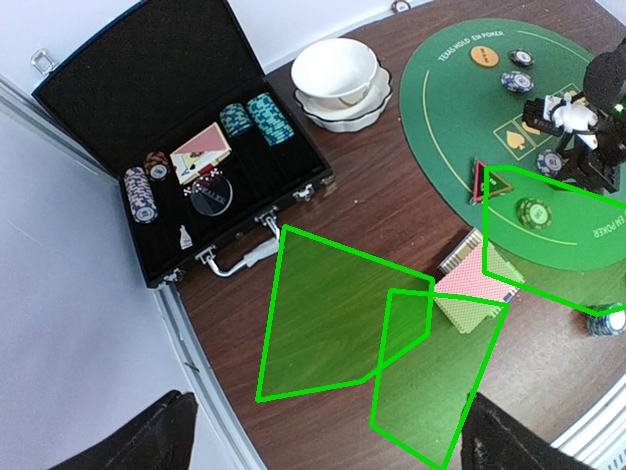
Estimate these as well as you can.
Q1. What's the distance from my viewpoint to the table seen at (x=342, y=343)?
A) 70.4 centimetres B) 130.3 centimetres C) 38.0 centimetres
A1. C

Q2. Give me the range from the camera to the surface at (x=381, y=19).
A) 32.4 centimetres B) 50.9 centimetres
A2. B

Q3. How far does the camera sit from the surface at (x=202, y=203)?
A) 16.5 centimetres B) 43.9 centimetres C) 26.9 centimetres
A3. B

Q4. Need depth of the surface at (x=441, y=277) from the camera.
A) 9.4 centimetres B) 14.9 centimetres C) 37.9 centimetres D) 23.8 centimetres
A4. C

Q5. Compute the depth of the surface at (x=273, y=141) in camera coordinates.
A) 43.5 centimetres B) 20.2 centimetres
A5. A

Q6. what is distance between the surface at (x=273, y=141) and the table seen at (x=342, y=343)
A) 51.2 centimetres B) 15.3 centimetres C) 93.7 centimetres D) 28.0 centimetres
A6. D

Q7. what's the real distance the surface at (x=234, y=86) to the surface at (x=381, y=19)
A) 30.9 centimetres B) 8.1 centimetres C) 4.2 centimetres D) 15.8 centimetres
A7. A

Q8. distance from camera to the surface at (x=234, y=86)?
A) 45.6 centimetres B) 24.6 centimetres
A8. A

